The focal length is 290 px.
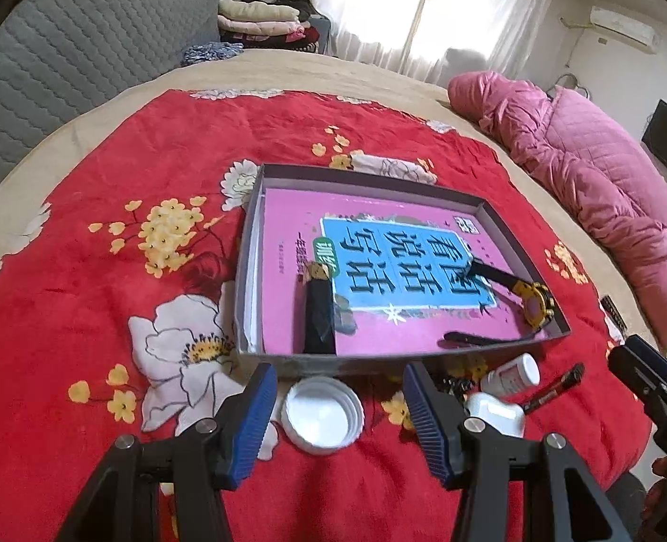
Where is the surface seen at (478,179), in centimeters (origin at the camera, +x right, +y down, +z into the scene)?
(27.3, -18.0, 48.6)

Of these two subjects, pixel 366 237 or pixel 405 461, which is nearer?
pixel 405 461

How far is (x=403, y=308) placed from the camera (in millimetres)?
234

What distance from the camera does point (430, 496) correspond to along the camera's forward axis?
0.445 ft

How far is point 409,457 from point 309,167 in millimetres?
294

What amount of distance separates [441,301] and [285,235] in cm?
15.5

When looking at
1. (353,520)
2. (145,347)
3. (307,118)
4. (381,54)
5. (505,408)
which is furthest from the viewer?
(381,54)

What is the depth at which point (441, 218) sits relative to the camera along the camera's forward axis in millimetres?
352

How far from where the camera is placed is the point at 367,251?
27.3 centimetres

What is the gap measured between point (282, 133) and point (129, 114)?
14.38 inches

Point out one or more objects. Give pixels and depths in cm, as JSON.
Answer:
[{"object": "white screw cap", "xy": [323, 413], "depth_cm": 16.8}, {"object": "pink book", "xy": [393, 337], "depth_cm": 21.4}, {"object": "yellow-and-black wristwatch", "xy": [538, 304], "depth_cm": 23.5}, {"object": "red floral blanket", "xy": [109, 256], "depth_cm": 20.5}, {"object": "dark pen-like stick", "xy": [554, 386], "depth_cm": 15.7}, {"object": "shallow cardboard box", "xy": [251, 266], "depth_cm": 22.7}]

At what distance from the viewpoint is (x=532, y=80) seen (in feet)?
6.845

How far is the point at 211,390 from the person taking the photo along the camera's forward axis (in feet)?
0.490

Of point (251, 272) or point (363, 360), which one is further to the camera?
point (251, 272)

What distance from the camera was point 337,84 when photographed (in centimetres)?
82.5

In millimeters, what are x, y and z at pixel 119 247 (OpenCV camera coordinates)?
(-196, -26, 213)

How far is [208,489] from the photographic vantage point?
4.9 cm

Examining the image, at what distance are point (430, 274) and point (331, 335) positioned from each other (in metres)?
0.134
